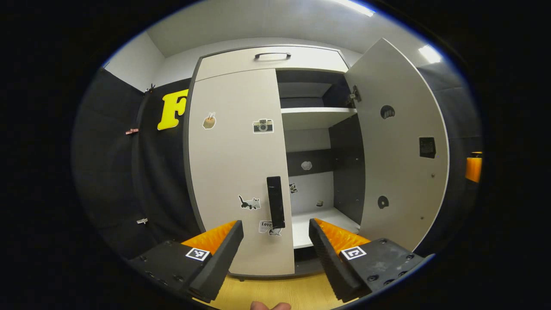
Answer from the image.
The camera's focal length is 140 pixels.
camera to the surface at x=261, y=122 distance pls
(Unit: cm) Roughly 32.7 cm from the viewpoint.
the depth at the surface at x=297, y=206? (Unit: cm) Around 64.6 cm.
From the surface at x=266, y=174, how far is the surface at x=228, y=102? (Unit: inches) Around 9.2 in.
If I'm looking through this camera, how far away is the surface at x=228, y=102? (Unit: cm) Looks like 32.5 cm.
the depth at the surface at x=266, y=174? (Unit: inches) Around 12.8 in.
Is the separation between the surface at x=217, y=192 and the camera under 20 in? Yes.
